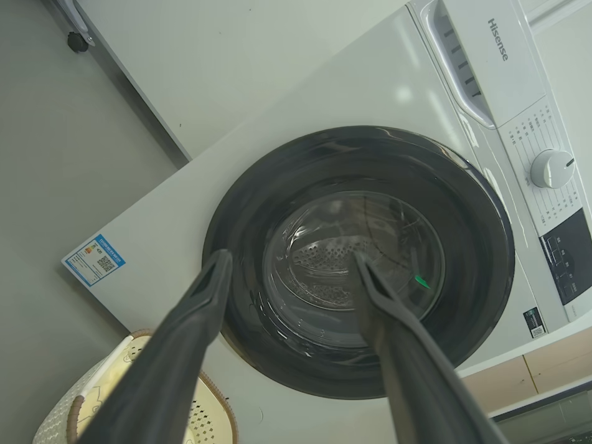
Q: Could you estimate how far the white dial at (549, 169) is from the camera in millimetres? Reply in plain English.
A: About 433 millimeters from the camera.
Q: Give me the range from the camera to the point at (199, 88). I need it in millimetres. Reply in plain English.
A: Maybe 1021 millimeters.
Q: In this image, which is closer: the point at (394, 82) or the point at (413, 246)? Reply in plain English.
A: the point at (394, 82)
